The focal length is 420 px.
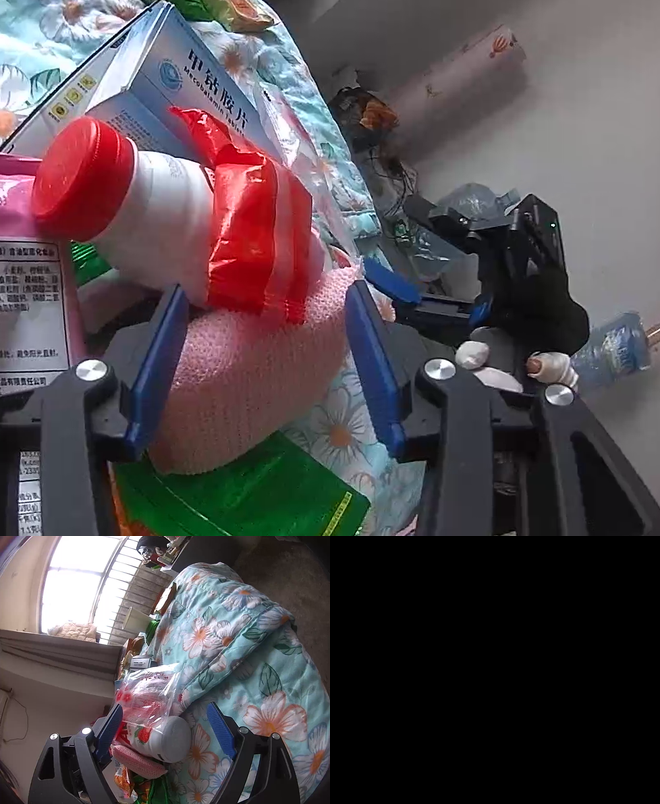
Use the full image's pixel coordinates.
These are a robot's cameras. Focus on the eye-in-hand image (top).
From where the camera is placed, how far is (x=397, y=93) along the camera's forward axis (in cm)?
154.3

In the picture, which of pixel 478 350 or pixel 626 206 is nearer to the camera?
pixel 478 350

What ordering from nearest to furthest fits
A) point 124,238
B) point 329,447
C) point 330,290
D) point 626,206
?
point 124,238 < point 330,290 < point 329,447 < point 626,206

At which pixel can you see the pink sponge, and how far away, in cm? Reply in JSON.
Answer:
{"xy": [246, 381], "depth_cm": 14.4}

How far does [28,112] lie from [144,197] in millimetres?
115

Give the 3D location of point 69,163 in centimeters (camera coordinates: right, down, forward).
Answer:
(-7.9, -3.0, 10.5)

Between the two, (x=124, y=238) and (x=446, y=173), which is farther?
(x=446, y=173)

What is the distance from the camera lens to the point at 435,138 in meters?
1.70

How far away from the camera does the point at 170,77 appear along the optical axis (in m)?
0.17

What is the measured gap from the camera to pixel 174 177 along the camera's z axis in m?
0.13

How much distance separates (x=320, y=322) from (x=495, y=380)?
0.15 meters

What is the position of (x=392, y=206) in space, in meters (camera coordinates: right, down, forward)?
(0.239, -0.226, 1.557)

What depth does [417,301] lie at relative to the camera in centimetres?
33.7

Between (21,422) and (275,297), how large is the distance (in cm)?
9.0

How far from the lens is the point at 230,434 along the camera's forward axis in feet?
0.52

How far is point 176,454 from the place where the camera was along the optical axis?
148 mm

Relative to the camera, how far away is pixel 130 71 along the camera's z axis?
0.15 metres

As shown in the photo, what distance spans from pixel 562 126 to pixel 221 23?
1539 mm
